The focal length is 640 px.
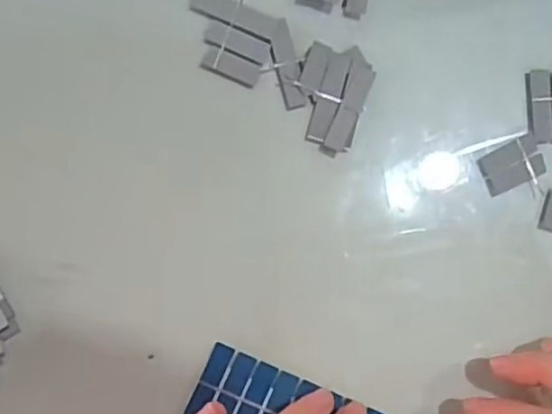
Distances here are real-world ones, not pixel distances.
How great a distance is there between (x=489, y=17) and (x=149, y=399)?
23.3 centimetres

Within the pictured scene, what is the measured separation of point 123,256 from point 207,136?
6.6cm

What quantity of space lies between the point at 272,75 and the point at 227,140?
0.116 feet

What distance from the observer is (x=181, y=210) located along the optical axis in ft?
0.964

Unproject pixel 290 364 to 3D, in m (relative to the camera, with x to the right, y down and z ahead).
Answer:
(0.007, 0.072, 0.283)

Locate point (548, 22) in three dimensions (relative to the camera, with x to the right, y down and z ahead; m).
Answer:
(0.127, -0.083, 0.305)

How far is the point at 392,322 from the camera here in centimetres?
28.9

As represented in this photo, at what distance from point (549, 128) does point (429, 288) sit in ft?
0.301

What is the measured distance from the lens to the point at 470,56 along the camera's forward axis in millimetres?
303

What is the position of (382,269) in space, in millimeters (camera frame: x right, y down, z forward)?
(50, 30, 292)

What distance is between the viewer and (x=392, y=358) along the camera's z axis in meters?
0.286

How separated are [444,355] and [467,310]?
0.077ft

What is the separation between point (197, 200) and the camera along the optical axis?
0.966ft

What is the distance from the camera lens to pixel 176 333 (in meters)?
0.285

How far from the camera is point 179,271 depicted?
29.0 centimetres

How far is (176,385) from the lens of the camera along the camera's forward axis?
280mm

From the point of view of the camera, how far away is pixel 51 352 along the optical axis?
0.285 metres

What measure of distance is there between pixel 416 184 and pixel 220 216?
0.091 meters
